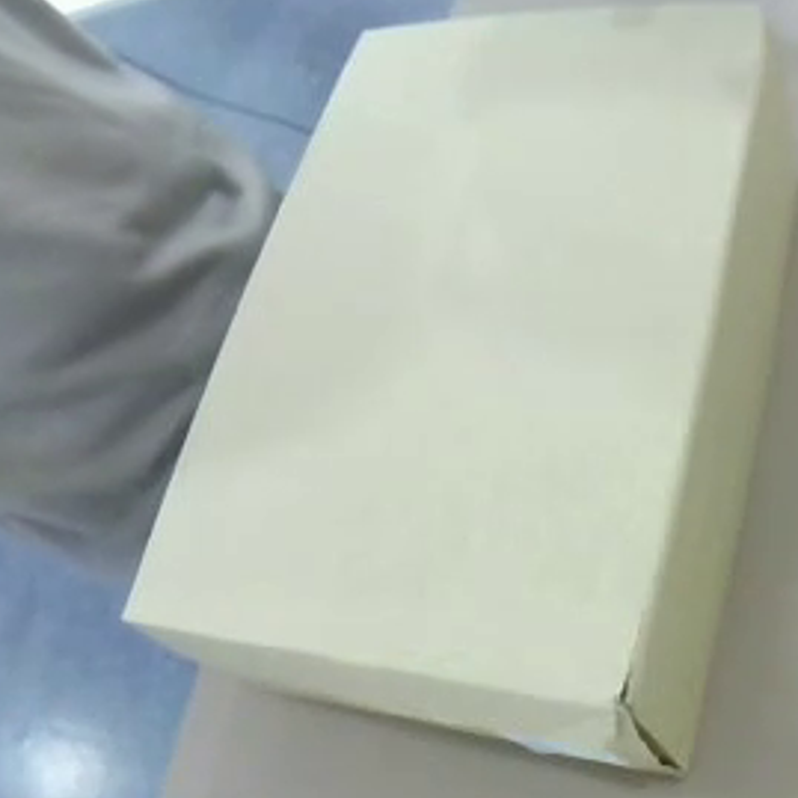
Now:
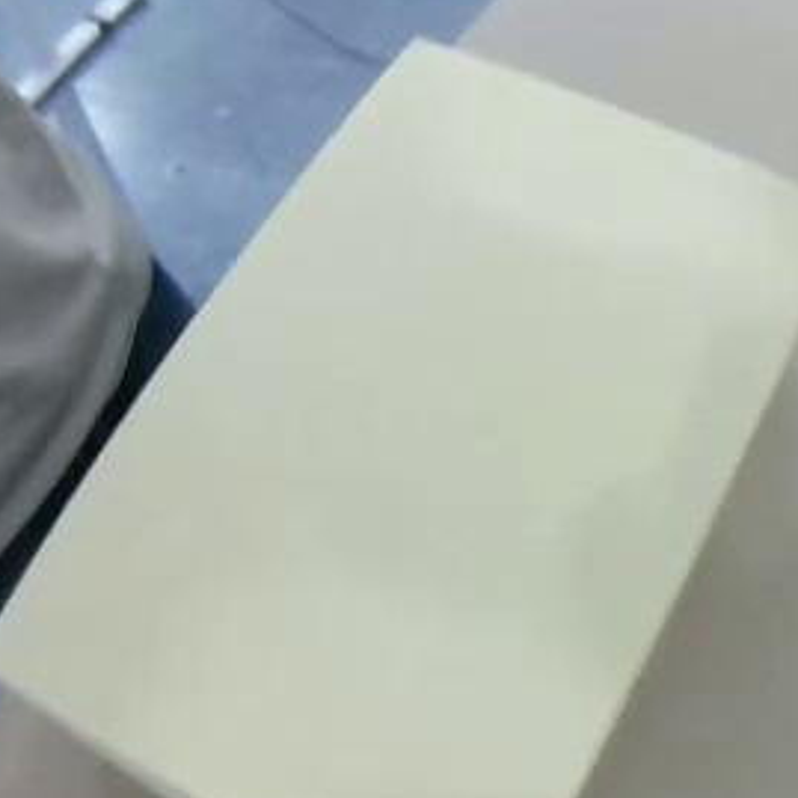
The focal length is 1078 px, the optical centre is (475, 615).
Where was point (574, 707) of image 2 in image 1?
[646, 445]
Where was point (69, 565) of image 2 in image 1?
[196, 488]
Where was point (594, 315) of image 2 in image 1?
[577, 149]
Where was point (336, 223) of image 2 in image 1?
[350, 165]
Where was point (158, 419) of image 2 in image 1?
[244, 355]
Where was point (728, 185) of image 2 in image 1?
[661, 16]
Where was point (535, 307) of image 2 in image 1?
[526, 161]
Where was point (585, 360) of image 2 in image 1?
[579, 182]
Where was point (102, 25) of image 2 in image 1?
hidden
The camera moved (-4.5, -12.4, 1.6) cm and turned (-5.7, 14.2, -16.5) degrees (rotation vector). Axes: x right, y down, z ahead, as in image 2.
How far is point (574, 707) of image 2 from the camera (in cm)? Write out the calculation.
Same point in image 1: (646, 445)
Lens distortion: small
Corrected for the turn = (646, 445) rotated by (5.7, -14.2, 16.5) degrees = (438, 355)
Parallax in y = 355 - 707 = -352 px
Pixels from centre = 355 - 615 = -260 px
Depth = (focal length * move down - pixels from centre * move ahead) / parallax = (1078 * (-12.4) - (-260) * 1.6) / (-352) = (-13367.2 - (-416)) / (-352) = -12951.2 / (-352) = 36.8 cm
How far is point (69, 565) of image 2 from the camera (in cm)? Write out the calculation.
Same point in image 1: (196, 488)
Lens distortion: too large to triangulate
Estimated depth: about 38.2 cm
